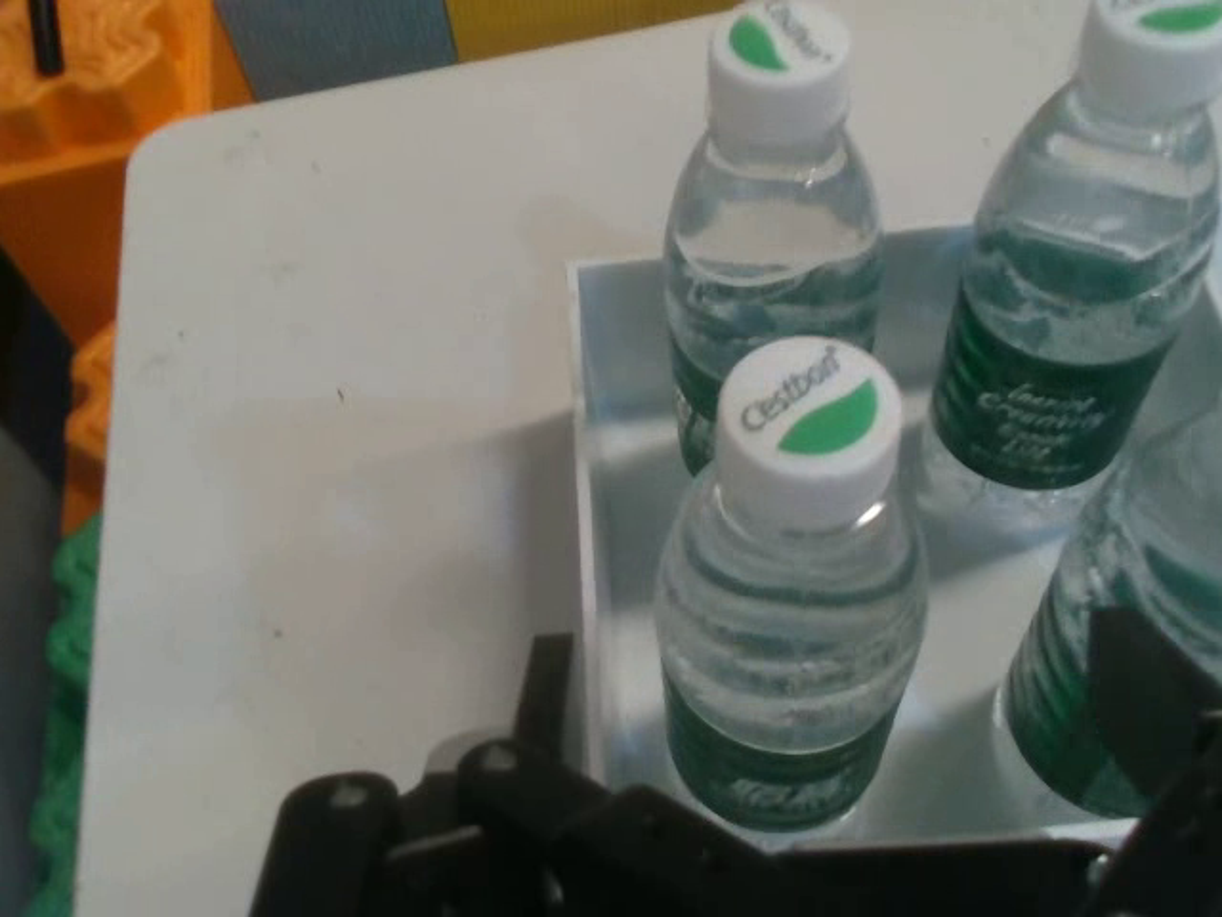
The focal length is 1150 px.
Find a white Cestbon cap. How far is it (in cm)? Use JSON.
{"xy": [808, 409], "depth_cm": 19.8}
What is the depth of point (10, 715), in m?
0.785
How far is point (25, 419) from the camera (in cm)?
89.8
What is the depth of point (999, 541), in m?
0.391
